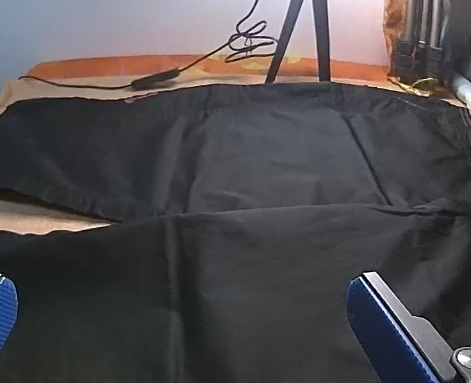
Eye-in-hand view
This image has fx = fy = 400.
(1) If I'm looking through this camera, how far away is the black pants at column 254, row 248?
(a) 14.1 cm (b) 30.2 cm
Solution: b
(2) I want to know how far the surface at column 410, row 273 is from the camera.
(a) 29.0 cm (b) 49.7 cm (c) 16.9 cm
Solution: a
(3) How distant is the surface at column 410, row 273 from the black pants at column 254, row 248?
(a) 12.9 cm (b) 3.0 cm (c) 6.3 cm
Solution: a
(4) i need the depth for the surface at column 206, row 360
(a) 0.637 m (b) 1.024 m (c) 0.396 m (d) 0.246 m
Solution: d
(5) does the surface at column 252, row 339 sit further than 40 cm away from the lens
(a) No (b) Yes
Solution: a
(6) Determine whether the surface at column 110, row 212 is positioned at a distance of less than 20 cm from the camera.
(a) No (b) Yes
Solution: a
